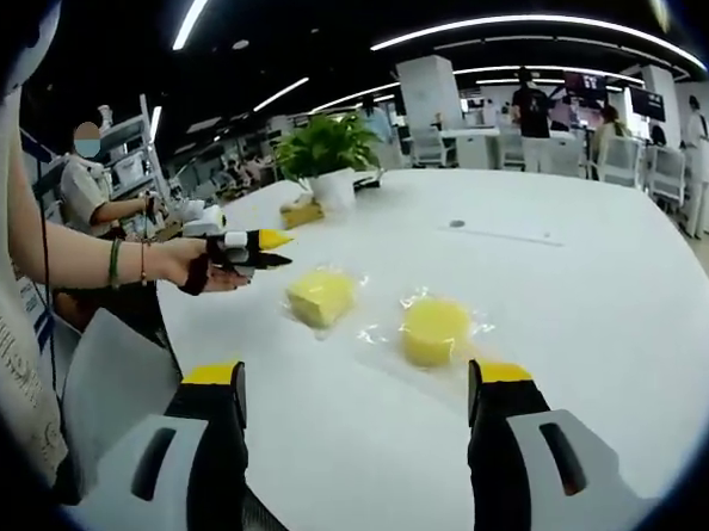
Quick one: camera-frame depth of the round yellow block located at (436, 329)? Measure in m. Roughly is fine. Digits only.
0.26
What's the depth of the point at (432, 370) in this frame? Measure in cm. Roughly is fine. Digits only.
25
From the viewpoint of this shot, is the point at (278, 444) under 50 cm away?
Yep.
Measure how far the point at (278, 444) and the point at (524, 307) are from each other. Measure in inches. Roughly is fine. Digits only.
13
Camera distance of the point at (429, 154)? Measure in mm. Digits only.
3169
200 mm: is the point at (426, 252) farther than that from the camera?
Yep.
